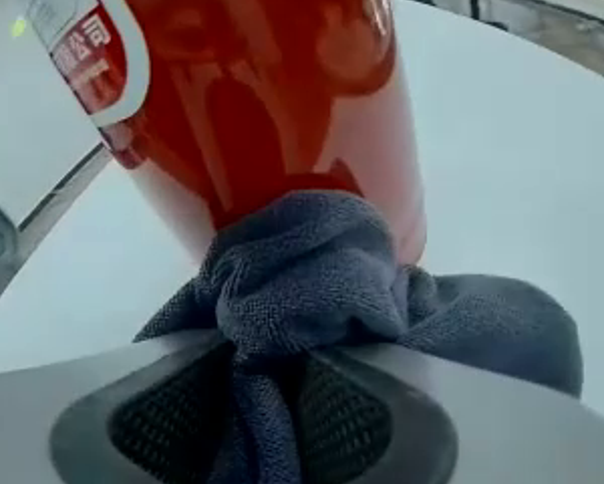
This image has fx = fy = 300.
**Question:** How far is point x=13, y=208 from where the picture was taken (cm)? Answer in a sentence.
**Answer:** The camera sees point x=13, y=208 at a depth of 246.4 cm.

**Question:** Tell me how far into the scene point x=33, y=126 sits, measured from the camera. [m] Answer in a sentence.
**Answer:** The camera is separated from point x=33, y=126 by 2.631 m.

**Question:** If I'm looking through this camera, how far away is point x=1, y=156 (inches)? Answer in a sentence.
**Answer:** Point x=1, y=156 has a depth from the camera of 89.7 in.

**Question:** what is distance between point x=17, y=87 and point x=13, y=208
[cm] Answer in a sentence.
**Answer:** The distance of point x=17, y=87 from point x=13, y=208 is about 148.4 cm.

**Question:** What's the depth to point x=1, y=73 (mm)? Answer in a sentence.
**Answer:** The depth of point x=1, y=73 is 2122 mm.

